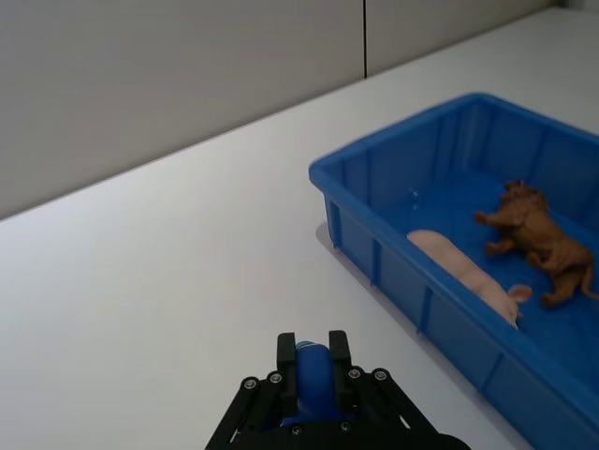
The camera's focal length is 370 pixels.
> How far away from the viewer does the surface at [497, 339] sit? Roughly is fine.
150mm
> Report the point-to-point distance between the surface at [57, 185] and the surface at [180, 309]. Roughly is fine.
239mm
> Tell me how far into the scene the surface at [57, 185] sits, measured from the camera. Roughly is fine.
395mm
> Quick one: depth of the surface at [334, 434]? Roughly is fine.
115mm
> Please identify which of the surface at [48, 260] and the surface at [180, 309] is nearest the camera.
the surface at [180, 309]
